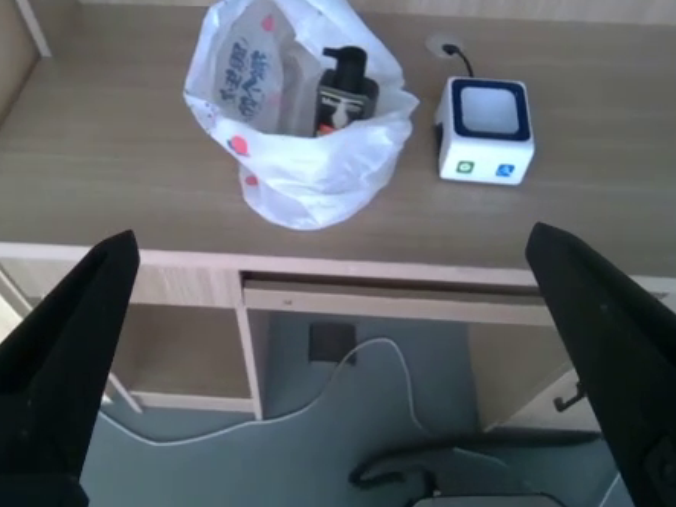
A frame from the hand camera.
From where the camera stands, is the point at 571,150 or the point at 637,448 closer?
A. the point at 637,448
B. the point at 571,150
A. the point at 637,448
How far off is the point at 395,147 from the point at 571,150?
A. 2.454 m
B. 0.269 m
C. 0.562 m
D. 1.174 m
B. 0.269 m
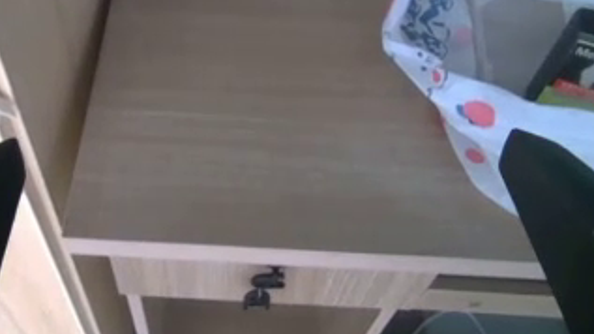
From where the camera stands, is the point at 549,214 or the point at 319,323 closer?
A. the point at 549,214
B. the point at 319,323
A. the point at 549,214
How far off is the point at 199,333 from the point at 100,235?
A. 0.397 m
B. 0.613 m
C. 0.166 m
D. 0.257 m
B. 0.613 m
